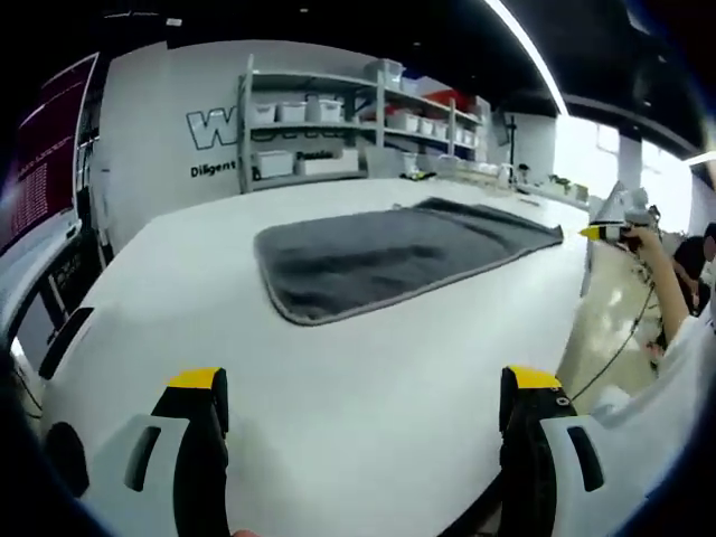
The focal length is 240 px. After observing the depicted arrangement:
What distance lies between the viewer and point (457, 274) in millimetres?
284

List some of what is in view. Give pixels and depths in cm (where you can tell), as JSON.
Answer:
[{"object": "desk", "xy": [369, 369], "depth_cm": 16.3}, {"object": "grey wall", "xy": [157, 134]}]

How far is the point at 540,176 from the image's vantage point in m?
4.606

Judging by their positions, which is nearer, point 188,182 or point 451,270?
point 451,270

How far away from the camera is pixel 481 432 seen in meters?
0.108

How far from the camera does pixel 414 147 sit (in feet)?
11.829

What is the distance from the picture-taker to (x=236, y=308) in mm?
222

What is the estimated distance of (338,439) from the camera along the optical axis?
0.369ft

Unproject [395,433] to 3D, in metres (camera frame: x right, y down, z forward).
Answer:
(0.019, 0.098, 0.116)

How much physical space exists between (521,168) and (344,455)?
5.962 metres

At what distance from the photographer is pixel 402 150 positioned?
347.6 cm

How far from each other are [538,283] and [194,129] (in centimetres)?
290.4

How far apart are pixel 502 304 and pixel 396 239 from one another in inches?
7.30

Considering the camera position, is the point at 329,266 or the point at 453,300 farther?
the point at 329,266

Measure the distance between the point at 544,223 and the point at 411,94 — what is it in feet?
9.501

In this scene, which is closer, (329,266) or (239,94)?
(329,266)

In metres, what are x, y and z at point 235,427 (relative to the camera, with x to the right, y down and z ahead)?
(-0.081, 0.101, 0.109)

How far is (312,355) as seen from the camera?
174 mm
